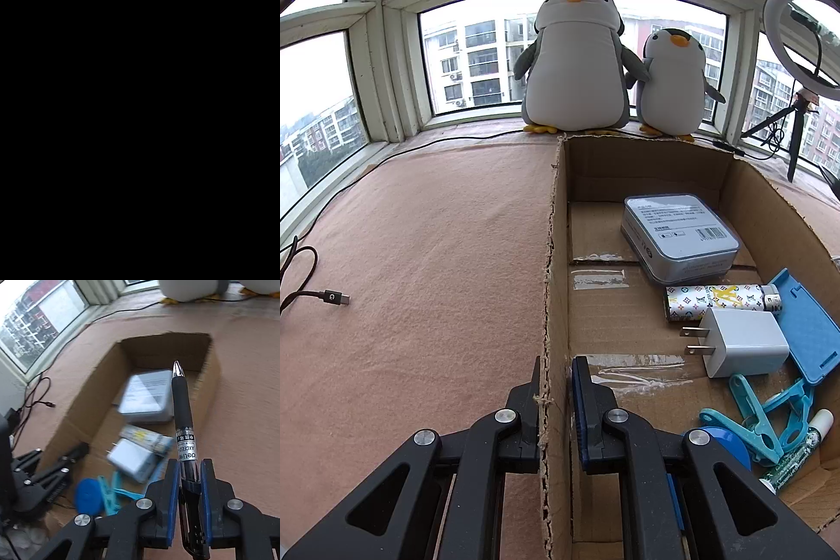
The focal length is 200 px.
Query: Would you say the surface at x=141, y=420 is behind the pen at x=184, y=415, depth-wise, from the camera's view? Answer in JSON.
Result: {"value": true}
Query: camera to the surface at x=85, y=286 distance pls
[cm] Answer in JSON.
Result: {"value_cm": 61.9}
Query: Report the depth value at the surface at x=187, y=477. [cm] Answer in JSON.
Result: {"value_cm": 10.6}
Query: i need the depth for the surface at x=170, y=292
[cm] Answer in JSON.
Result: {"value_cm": 41.3}
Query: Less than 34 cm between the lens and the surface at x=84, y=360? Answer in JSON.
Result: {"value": false}
